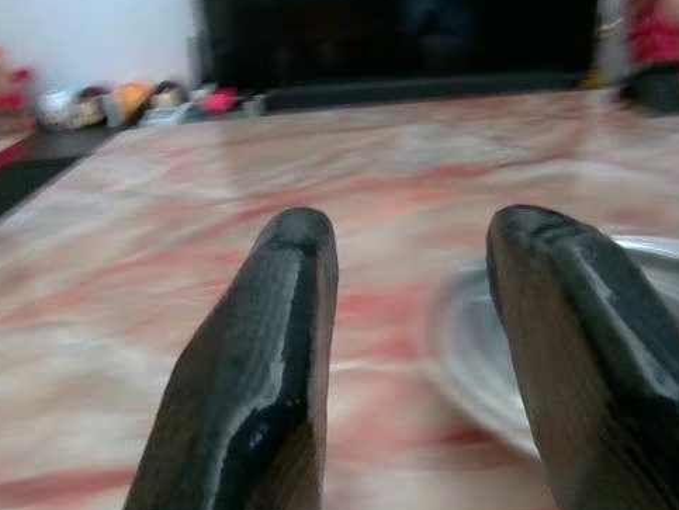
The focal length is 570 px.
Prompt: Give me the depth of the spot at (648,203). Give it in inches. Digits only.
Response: 18.5

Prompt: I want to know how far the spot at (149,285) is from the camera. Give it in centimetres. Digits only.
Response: 40.6

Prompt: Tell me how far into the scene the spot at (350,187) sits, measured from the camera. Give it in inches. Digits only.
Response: 22.4

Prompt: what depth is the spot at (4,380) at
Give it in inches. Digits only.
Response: 12.5

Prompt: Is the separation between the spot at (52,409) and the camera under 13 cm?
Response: Nope

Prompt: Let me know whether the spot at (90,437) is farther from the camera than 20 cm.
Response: Yep

